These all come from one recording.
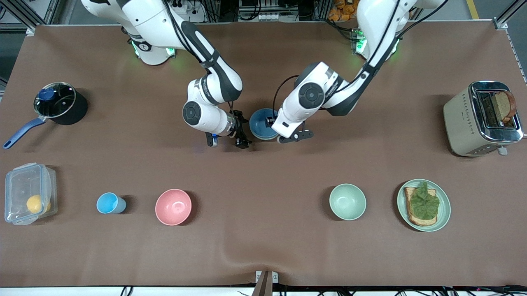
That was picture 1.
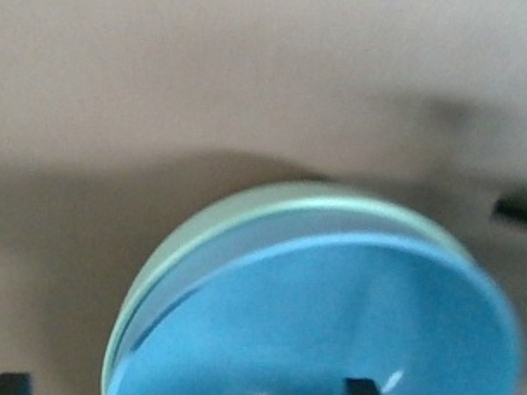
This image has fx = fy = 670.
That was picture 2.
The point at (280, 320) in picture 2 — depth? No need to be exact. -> 26 cm
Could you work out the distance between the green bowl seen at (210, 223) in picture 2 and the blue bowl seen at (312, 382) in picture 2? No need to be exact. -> 10 cm
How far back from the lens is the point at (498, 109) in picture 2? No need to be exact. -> 26 cm
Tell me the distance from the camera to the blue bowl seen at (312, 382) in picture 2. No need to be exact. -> 27 cm
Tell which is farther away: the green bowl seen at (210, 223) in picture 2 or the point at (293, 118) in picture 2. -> The point at (293, 118) in picture 2
